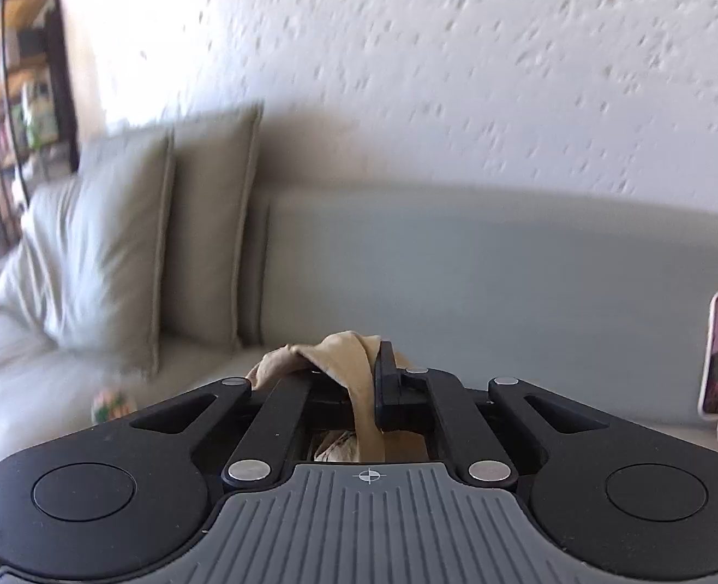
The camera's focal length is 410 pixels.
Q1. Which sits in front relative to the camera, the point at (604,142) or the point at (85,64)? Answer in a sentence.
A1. The nearer one is the point at (604,142).

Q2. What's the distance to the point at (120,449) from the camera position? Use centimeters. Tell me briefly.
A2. Maybe 6.1 cm.

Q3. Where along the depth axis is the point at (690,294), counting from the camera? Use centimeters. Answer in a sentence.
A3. That's 38.7 cm.

